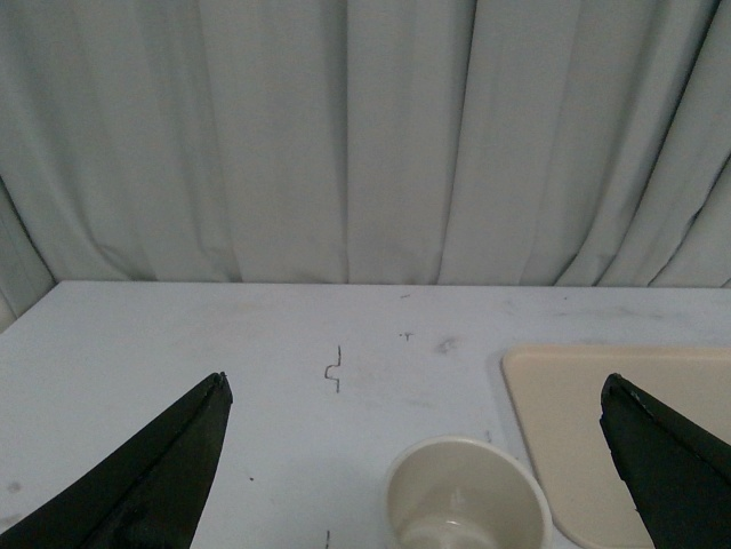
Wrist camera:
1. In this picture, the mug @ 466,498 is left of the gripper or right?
The answer is right.
